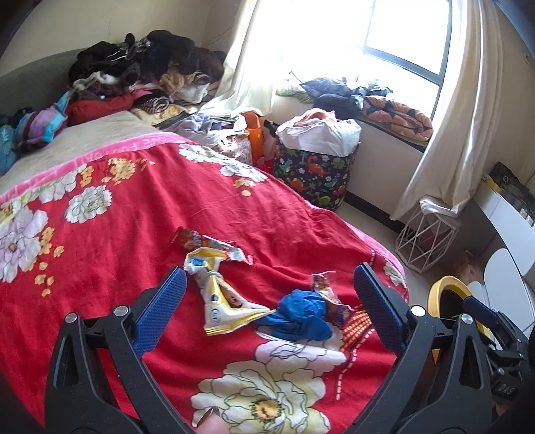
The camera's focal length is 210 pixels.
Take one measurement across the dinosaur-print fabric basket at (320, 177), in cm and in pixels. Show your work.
Physical span ~ 49.7 cm
Edges: (273, 173), (349, 177)
Span in the image = sqrt((349 - 273)**2 + (177 - 173)**2) = 76 px
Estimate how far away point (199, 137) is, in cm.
114.7
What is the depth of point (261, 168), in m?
1.62
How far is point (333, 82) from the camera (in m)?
1.32
